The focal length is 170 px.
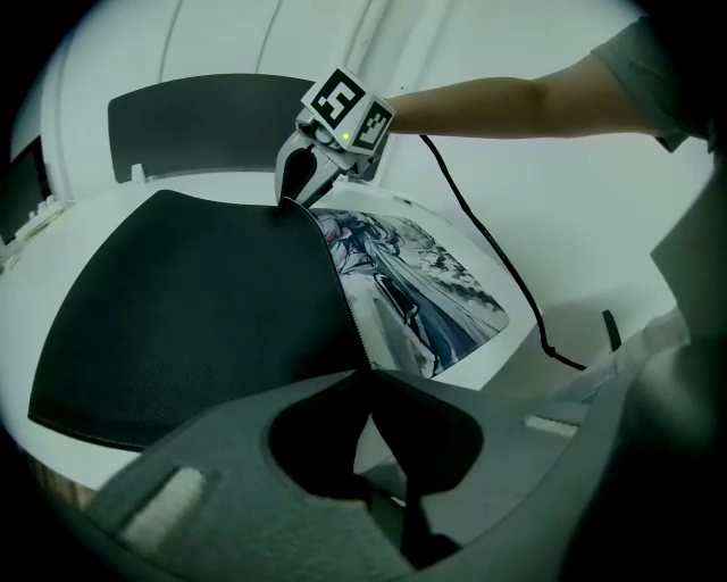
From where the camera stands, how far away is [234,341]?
0.337ft

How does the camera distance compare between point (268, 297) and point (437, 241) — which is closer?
point (268, 297)

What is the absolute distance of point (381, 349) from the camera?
12.8 centimetres

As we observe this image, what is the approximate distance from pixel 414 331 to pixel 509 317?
0.613 feet

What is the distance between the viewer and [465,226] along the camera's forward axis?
0.47m

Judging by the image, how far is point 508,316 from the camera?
216 millimetres

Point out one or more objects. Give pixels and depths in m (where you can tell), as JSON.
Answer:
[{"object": "desk mat", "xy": [193, 306]}, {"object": "white table", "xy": [482, 366], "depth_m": 0.142}]

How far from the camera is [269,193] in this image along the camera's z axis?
29.0 centimetres

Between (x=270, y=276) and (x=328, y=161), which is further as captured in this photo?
(x=328, y=161)

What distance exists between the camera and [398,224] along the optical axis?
0.33m

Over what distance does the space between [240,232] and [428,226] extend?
0.37m

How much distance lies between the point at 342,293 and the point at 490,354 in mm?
170

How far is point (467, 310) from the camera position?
19.4 centimetres

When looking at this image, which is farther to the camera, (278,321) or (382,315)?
(382,315)

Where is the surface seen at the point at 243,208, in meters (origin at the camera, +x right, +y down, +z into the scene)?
(-0.159, -0.102, 0.186)

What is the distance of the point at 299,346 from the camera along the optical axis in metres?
0.11

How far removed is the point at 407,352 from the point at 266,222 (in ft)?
0.66

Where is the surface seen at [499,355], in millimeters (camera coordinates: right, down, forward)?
(152, 78, 158)
